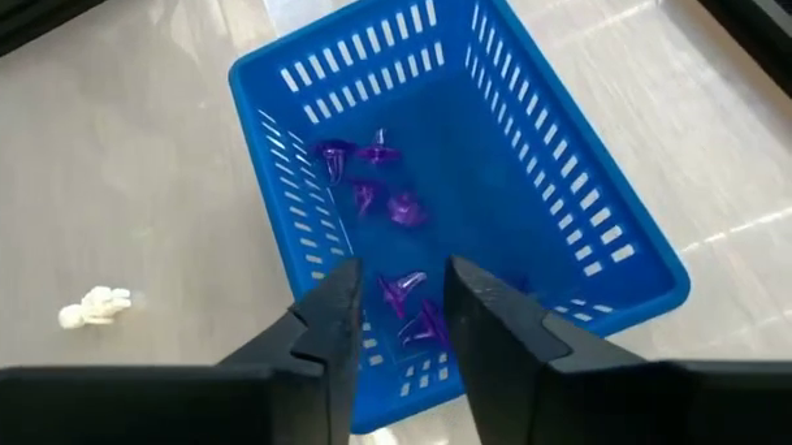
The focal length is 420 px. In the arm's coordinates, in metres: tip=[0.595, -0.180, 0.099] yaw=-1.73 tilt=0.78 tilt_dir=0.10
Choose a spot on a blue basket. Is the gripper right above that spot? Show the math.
Blue basket: at (420, 65)
Spot straight below the gripper: (445, 321)
Gap right in the image ≈ -0.003 m
Gap up in the image ≈ 0.122 m
Image right, in the arm's axes = (cos(yaw), sin(yaw)) = (cos(-1.73), sin(-1.73)) = (-0.159, -0.987)
Image up, in the arm's axes = (-sin(yaw), cos(yaw)) = (0.987, -0.159)
Move = gap right · image right + gap up · image up = -0.003 · (-0.159, -0.987) + 0.122 · (0.987, -0.159) = (0.121, -0.016) m
Goal = tip + move = (0.595, -0.180) + (0.121, -0.016) = (0.716, -0.196) m
Distance to move = √(0.121² + (-0.016)²) = 0.122 m
Lined up (within 0.02 m)? 0.122 ≥ 0.02, so no
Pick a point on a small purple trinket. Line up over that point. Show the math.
Small purple trinket: at (397, 288)
Spot straight below the gripper: (445, 321)
Gap right in the image ≈ -0.021 m
Gap up in the image ≈ 0.015 m
Image right, in the arm's axes = (cos(yaw), sin(yaw)) = (cos(-1.73), sin(-1.73)) = (-0.159, -0.987)
Image up, in the arm's axes = (-sin(yaw), cos(yaw)) = (0.987, -0.159)
Move = gap right · image right + gap up · image up = -0.021 · (-0.159, -0.987) + 0.015 · (0.987, -0.159) = (0.018, 0.018) m
Goal = tip + move = (0.595, -0.180) + (0.018, 0.018) = (0.613, -0.162) m
Distance to move = √(0.018² + 0.018²) = 0.025 m
Lined up to begin with (within 0.02 m)? 0.025 ≥ 0.02, so no
